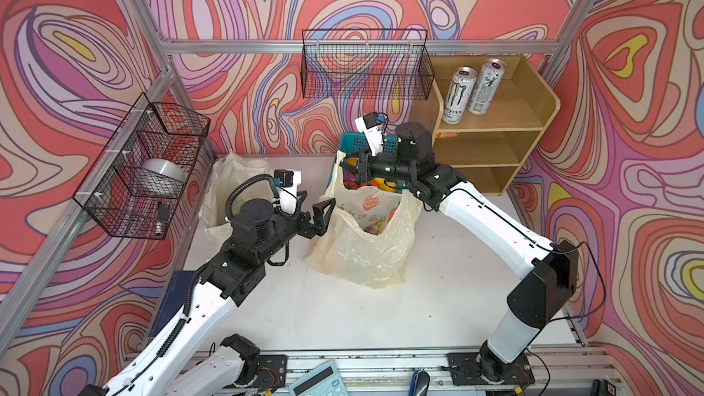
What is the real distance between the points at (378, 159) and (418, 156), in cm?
10.6
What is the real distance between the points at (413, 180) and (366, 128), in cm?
16.1
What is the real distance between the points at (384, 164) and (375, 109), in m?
0.546
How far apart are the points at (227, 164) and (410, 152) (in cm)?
56.1
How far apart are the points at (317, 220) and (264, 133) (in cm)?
70.3
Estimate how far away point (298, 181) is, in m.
0.606
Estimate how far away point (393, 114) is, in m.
1.151
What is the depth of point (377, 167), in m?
0.656
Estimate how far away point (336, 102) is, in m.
1.110
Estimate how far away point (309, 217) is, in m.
0.600
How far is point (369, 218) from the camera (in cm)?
93.1
